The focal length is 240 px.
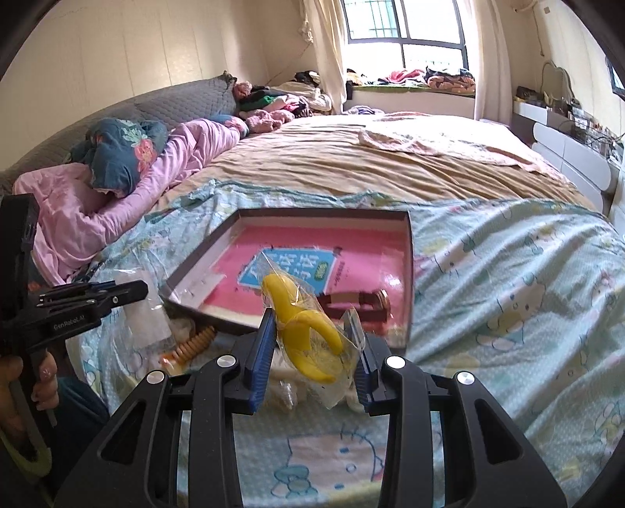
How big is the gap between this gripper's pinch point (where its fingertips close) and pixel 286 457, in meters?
0.124

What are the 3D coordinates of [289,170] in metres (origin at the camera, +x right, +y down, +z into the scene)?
(-0.060, -0.251, 0.670)

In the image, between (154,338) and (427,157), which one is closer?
(154,338)

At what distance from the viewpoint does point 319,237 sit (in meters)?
0.371

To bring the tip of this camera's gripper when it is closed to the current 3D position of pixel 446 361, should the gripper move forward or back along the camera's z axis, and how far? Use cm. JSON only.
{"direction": "forward", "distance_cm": 5.2}

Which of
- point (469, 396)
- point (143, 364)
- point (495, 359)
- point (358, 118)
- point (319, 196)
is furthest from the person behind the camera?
point (358, 118)

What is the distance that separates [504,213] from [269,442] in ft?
1.514

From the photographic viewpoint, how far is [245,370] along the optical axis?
7.5cm

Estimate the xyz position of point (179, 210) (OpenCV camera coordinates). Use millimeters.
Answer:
(-368, -131, 595)

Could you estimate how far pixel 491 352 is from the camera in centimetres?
17.1

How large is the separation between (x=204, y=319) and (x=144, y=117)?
1661 mm

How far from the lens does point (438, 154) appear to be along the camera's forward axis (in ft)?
1.984

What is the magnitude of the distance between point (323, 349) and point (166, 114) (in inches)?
73.23

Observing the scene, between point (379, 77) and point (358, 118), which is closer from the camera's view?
point (358, 118)

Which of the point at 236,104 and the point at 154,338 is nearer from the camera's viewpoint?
the point at 154,338

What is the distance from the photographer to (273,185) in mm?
599

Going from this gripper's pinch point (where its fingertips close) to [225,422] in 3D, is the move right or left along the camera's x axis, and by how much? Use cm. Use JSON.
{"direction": "left", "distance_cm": 2.5}

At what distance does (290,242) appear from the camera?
14.77 inches

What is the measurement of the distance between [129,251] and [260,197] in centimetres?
35.2

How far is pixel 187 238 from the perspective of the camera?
45.5 centimetres

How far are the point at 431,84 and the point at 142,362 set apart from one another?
301.1cm

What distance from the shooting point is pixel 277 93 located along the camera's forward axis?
1.830 meters

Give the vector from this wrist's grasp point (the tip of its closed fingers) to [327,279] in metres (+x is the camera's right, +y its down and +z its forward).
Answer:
(0.020, -0.008, 0.165)

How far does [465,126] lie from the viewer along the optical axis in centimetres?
96.1

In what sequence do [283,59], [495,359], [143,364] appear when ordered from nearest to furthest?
[495,359]
[143,364]
[283,59]

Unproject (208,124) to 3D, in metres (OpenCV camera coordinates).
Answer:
(-0.500, -0.648, 0.966)

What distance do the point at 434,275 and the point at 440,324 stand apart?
0.070 meters
